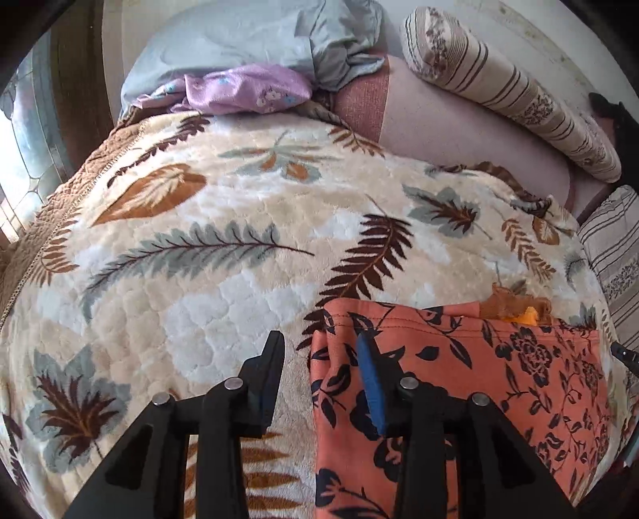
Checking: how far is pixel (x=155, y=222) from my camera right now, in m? 0.230m.
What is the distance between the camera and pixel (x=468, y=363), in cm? 16.4cm.
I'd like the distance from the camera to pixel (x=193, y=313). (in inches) 7.1in.
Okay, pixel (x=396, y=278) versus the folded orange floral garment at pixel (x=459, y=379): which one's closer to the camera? The folded orange floral garment at pixel (x=459, y=379).
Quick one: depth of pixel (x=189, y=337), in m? 0.168m.
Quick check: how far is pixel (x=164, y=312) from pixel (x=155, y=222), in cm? 11.9cm.
